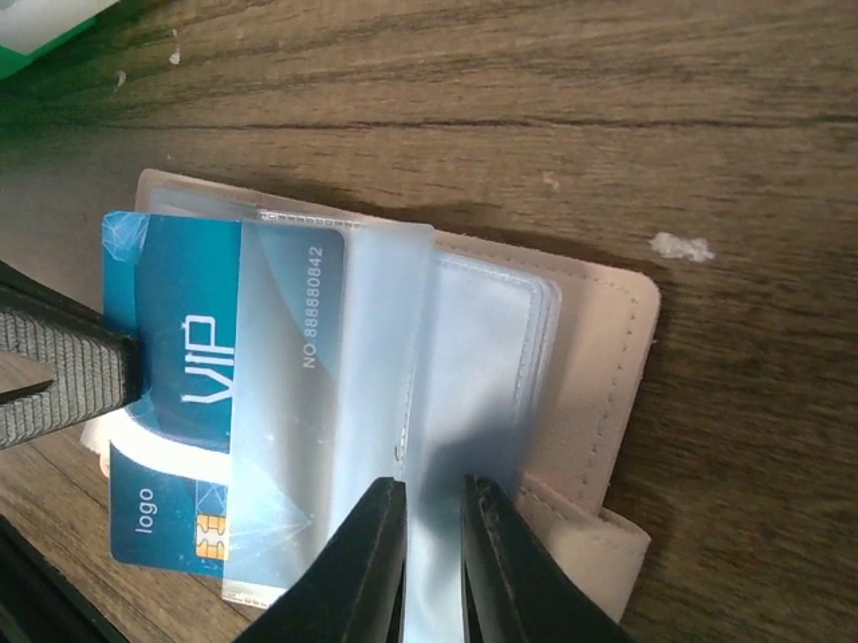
Aiming the tool tip at the blue VIP card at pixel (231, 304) without moving forward requires 44 millimeters to the left and 27 millimeters up.
Counting only the direction the gripper points, the blue VIP card is ahead of the jaw tips by 31 millimeters.
